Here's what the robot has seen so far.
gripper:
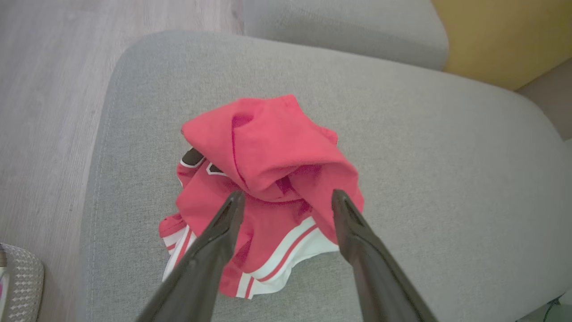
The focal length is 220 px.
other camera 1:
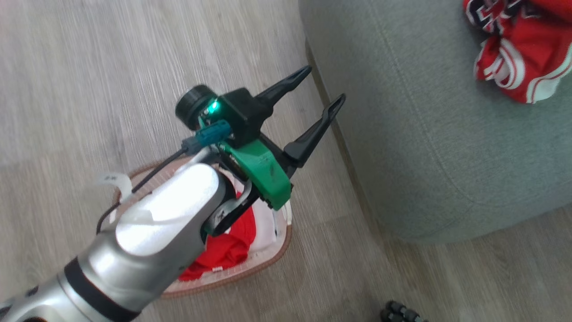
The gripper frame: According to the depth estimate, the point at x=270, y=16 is 514 mm from the camera.
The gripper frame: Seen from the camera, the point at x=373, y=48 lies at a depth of 606 mm.
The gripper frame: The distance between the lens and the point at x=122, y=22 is 771 mm.
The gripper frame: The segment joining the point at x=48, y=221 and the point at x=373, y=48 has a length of 901 mm.
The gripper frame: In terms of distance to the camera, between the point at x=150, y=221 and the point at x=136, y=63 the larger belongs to the point at x=136, y=63.
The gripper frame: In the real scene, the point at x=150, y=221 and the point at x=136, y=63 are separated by 243 mm, point to point.
